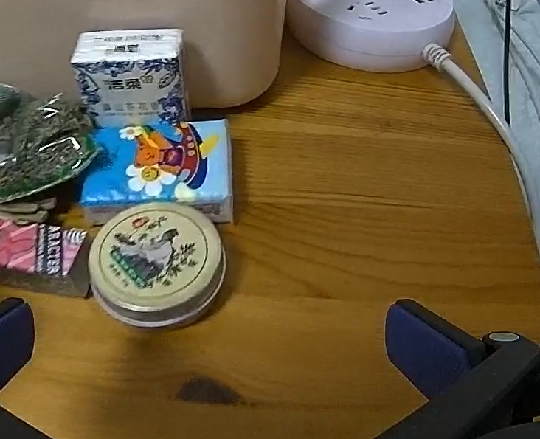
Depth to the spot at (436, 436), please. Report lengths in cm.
6.7cm
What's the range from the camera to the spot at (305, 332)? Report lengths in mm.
219mm
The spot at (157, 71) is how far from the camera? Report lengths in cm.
23.2cm
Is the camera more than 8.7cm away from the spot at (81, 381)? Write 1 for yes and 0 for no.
1
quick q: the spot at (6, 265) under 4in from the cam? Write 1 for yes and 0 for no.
0
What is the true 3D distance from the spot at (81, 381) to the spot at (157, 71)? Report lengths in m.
0.135m
